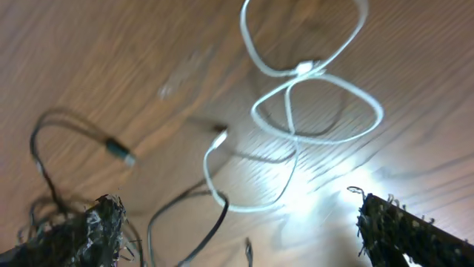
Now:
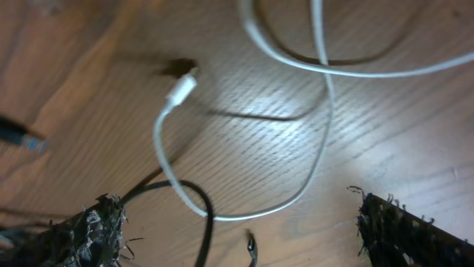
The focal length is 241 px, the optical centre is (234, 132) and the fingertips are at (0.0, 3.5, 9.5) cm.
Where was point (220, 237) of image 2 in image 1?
[228, 242]
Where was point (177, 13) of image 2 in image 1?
[223, 103]
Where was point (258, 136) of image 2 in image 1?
[257, 170]
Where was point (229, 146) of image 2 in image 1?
[241, 174]
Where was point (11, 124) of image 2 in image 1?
[123, 147]
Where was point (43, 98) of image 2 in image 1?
[145, 136]
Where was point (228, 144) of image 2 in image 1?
[240, 173]
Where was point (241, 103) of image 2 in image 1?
[249, 150]
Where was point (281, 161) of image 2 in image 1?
[269, 189]
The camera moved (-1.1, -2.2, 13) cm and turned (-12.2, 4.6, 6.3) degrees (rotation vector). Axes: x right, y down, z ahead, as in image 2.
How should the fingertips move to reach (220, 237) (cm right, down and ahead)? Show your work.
Match in image 1: (228, 242)
Lens distortion: small
Without the rotation = (228, 242) rotated by (12.2, -4.6, -6.3) degrees = (218, 186)
Shift in y = 186 − 237 = -51 px
Pixels from centre = 186 − 132 = 54 px
Depth = (focal length × move down − pixels from centre × move ahead) ÷ shift = (241 × (-2.2) − 54 × 13) ÷ (-51) = (-530.2 − 702) ÷ (-51) = -1232.2 ÷ (-51) = 24.2 cm
Right of the camera = (x − centre x) × depth ÷ focal length = (220 − 234) × 24.2 ÷ 241 = -1.4 cm
Down from the camera = (y − centre y) × depth ÷ focal length = (237 − 132) × 24.2 ÷ 241 = 10.5 cm
From the fingertips = (right, down, depth) − fingertips = (-1.4, 10.5, 24.2) − (0.0, 3.5, 9.5) = (-1.4, 7.0, 14.7) cm
Between the fingers? no
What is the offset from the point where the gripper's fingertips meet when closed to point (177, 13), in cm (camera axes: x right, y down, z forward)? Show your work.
Match in image 1: (223, 103)
Lens distortion: small
Without the rotation = (223, 103) rotated by (12.2, -4.6, -6.3) degrees = (196, 51)
Shift in y = 51 − 13 = 38 px
Pixels from centre = 51 − 132 = -81 px
Depth = (focal length × move down − pixels from centre × move ahead) ÷ shift = (241 × (-2.2) − (-81) × 13) ÷ 38 = (-530.2 − (-1053)) ÷ 38 = 522.8 ÷ 38 = 13.8 cm
Right of the camera = (x − centre x) × depth ÷ focal length = (177 − 234) × 13.8 ÷ 241 = -3.3 cm
Down from the camera = (y − centre y) × depth ÷ focal length = (13 − 132) × 13.8 ÷ 241 = -6.8 cm
From the fingertips = (right, down, depth) − fingertips = (-3.3, -6.8, 13.8) − (0.0, 3.5, 9.5) = (-3.3, -10.3, 4.3) cm
Between the fingers? no
